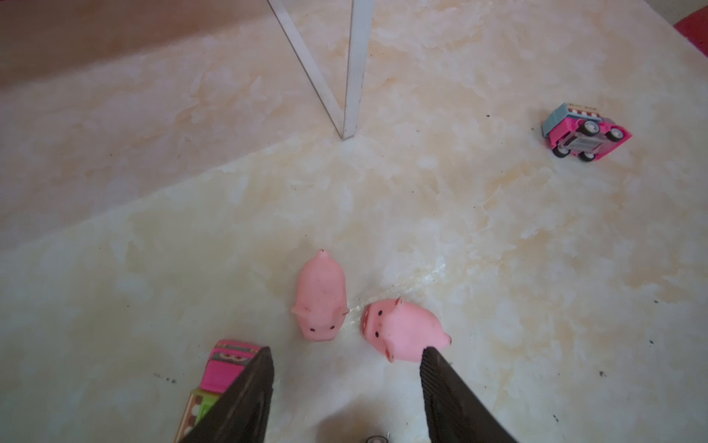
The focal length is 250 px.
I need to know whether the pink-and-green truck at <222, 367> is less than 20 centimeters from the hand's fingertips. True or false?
True

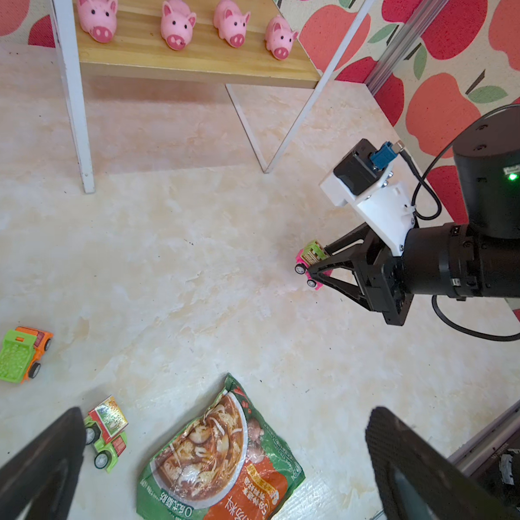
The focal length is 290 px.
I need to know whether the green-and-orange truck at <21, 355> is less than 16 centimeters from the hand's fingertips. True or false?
False

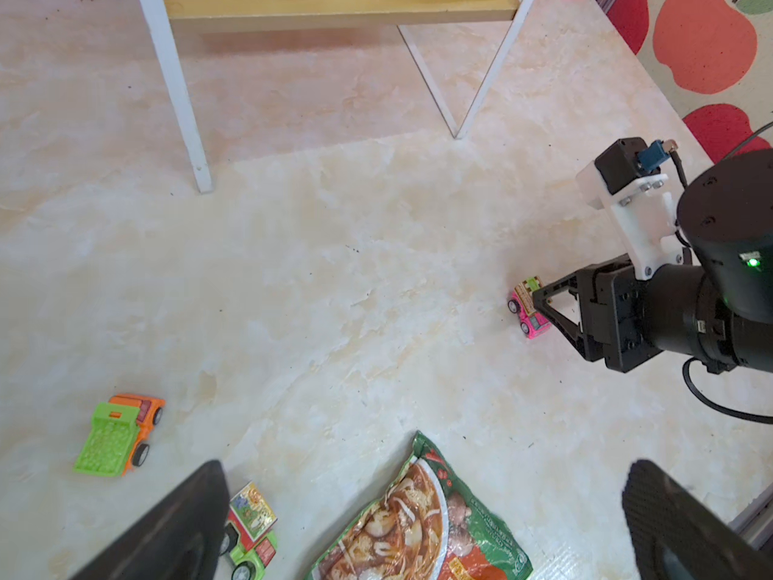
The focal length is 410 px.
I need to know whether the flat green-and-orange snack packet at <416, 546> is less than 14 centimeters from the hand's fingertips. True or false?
False

